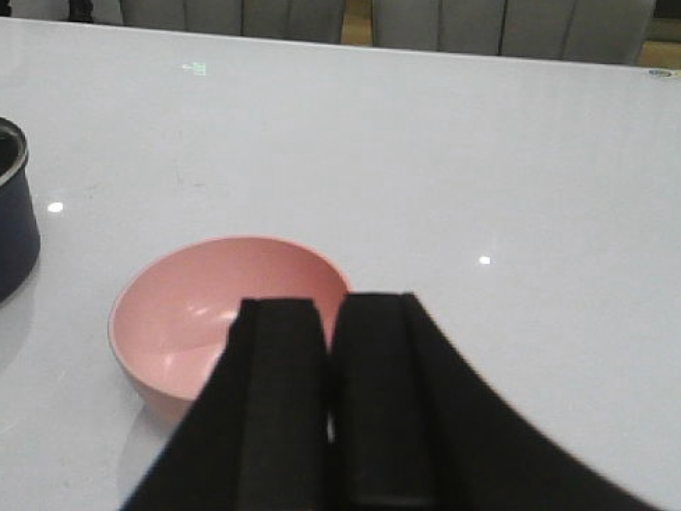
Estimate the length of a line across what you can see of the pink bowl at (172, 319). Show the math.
Physical size ≈ 12.8 cm
Opposite edges: (120, 364), (323, 258)
Size in pixels = √((323 - 120)² + (364 - 258)²) = 229 px
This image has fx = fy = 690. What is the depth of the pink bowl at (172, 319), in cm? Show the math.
Distance = focal length · physical size / size in pixels = 690 · 12.8 / 229 = 38.6 cm
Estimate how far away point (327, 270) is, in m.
0.409
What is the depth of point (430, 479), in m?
0.077
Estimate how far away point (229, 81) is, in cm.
81.7
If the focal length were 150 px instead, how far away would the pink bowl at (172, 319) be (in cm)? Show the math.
Distance = focal length · physical size / size in pixels = 150 · 12.8 / 229 = 8.4 cm
